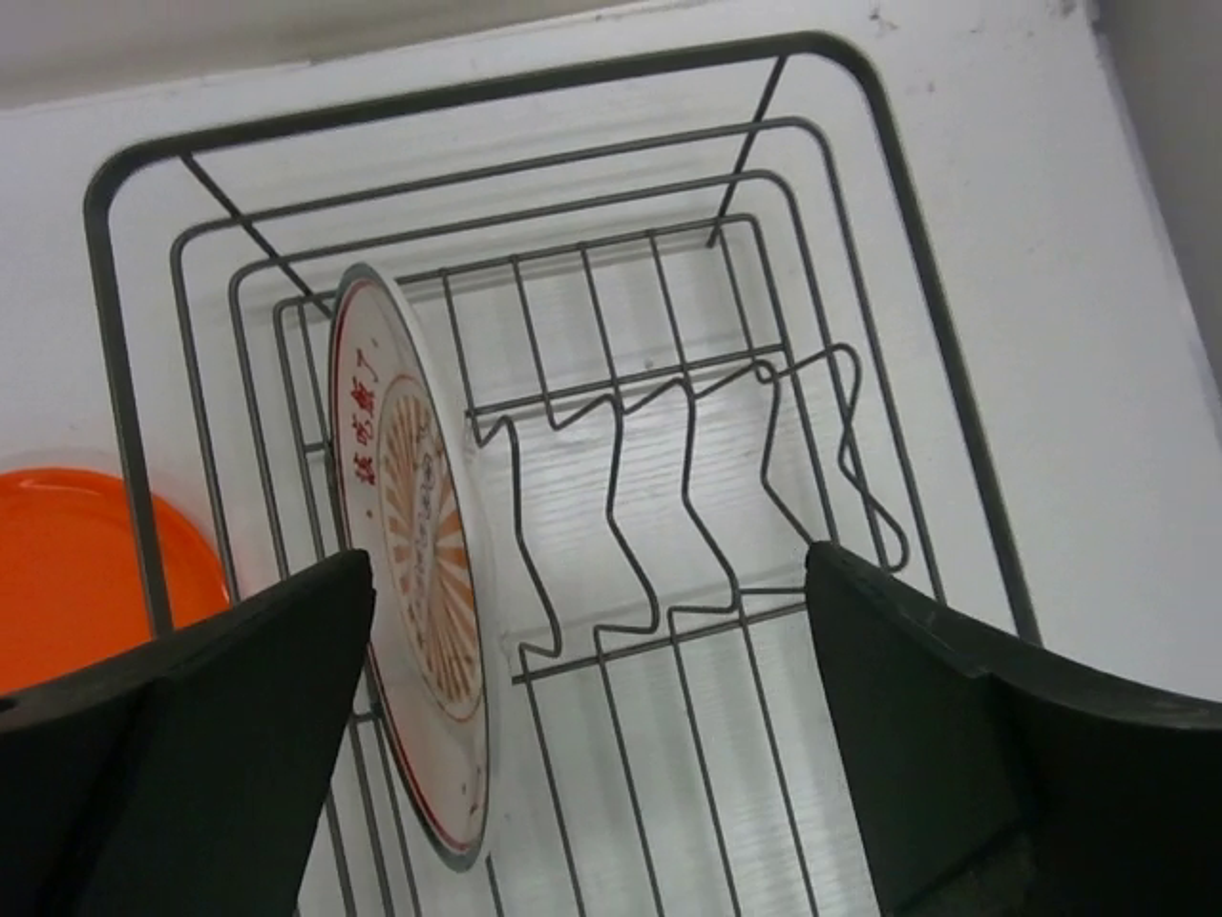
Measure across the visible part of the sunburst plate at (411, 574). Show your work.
Actual size ~ 16.9 cm
Edge pixels: (375, 271), (452, 868)
Size in pixels = sqrt((452 - 375)**2 + (868 - 271)**2) = 602 px
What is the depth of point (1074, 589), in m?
0.35
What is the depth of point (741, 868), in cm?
31.8
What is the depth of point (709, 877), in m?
0.32
